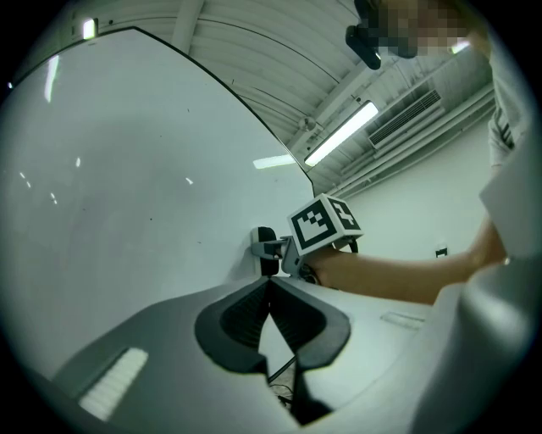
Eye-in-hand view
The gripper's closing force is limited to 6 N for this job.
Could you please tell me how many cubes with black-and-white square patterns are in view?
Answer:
One cube
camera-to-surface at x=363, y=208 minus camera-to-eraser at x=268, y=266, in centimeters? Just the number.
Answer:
165.8
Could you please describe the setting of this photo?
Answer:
It is an indoor room with a large glossy white board and an exposed ceiling with pipes and strip lights.
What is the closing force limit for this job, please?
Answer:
6 N
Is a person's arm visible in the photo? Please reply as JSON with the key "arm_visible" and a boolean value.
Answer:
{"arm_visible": true}
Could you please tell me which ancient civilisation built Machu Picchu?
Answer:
Machu Picchu was built by the Inca civilisation.
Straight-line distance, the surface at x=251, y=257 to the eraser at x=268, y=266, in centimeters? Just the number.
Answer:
4.4
